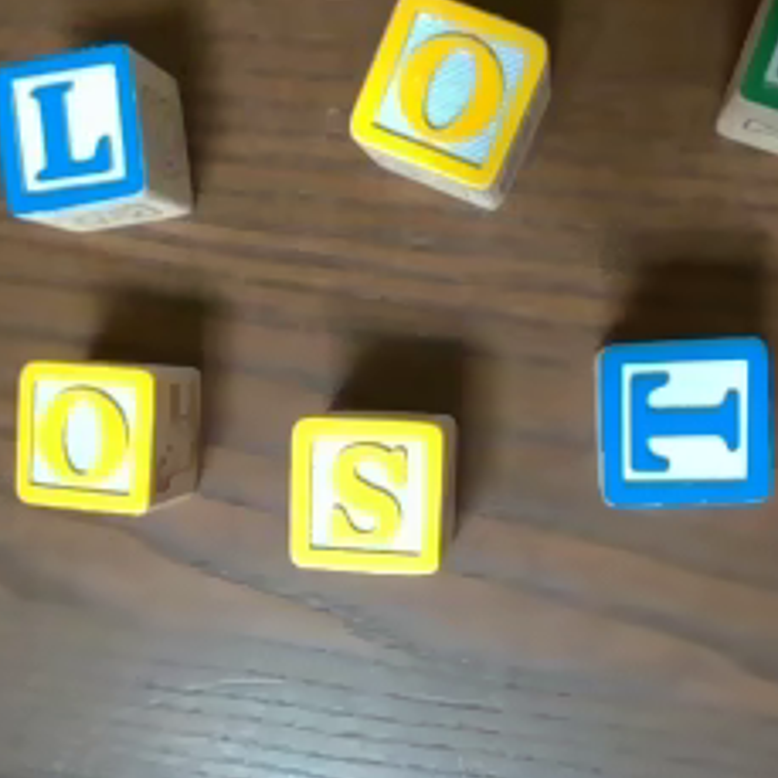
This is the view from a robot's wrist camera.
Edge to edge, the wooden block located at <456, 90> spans 1.3 in.
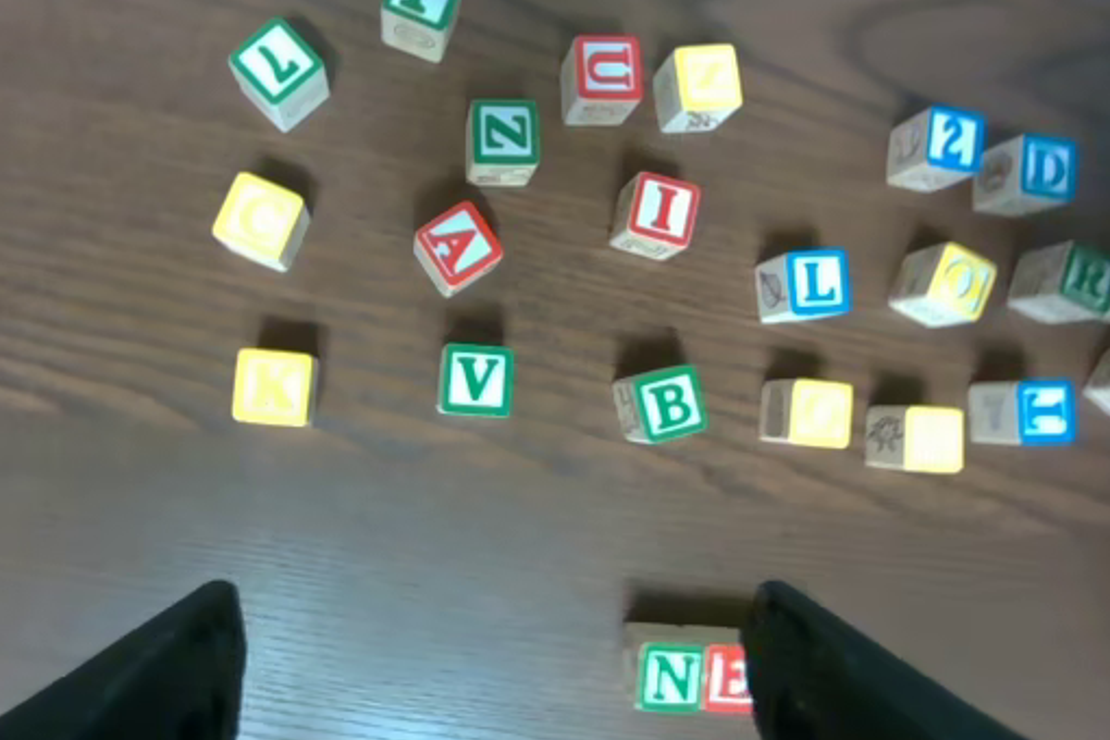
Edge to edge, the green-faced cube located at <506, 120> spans 1.3 in.
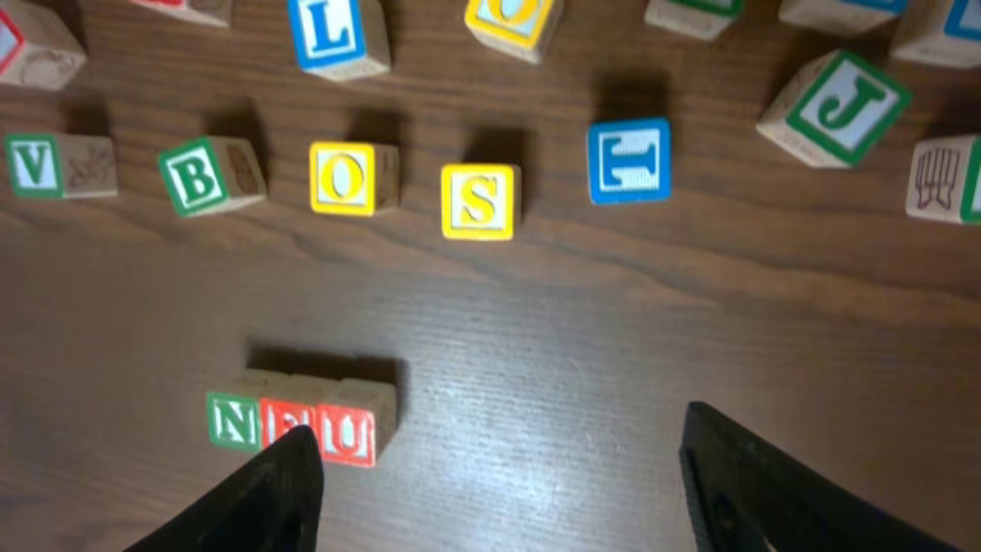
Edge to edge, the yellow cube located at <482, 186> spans 1.2 in.
